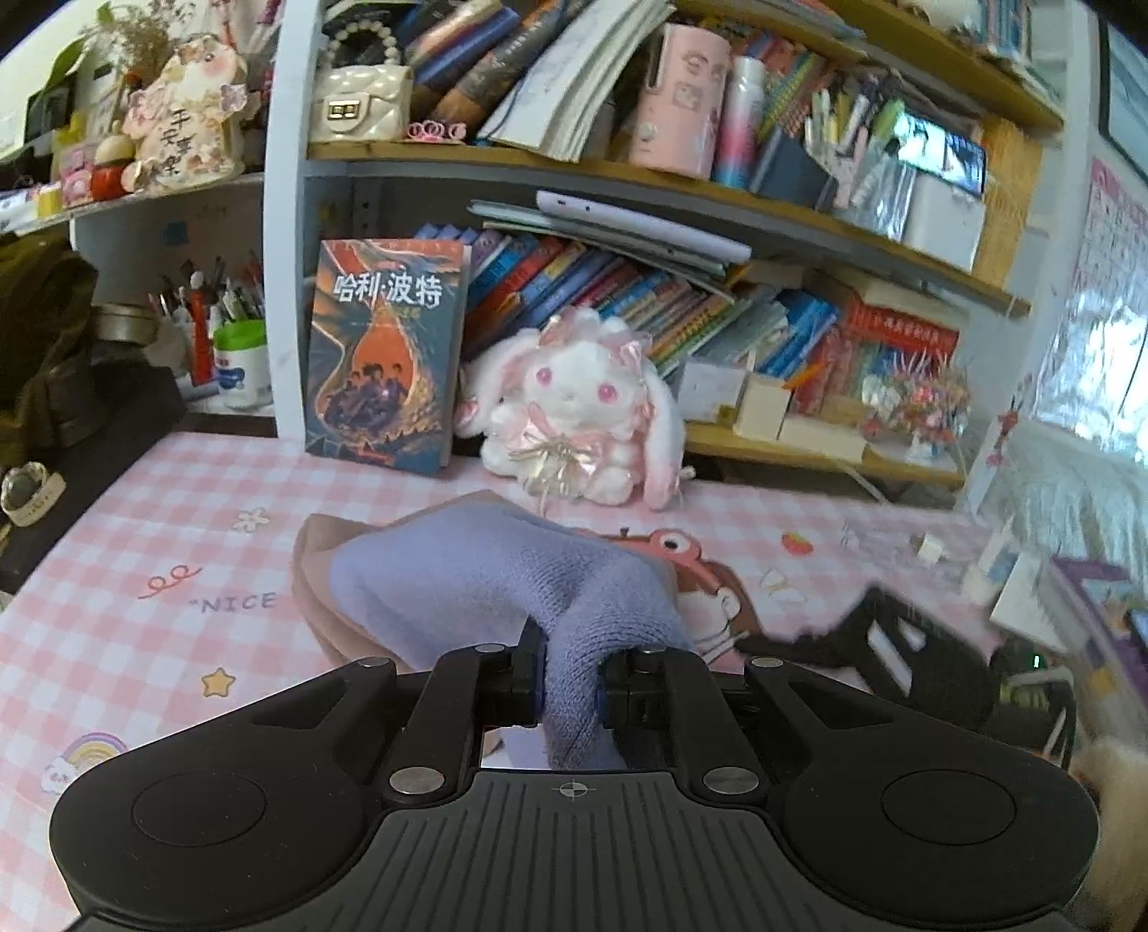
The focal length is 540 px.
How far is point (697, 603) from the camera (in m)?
0.440
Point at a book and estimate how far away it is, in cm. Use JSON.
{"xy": [388, 309], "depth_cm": 48.4}
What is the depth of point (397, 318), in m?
0.485
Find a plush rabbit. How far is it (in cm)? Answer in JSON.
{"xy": [572, 409], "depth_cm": 49.7}
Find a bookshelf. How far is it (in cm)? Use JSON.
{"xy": [623, 176], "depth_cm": 45.3}
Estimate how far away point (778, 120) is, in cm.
45.7
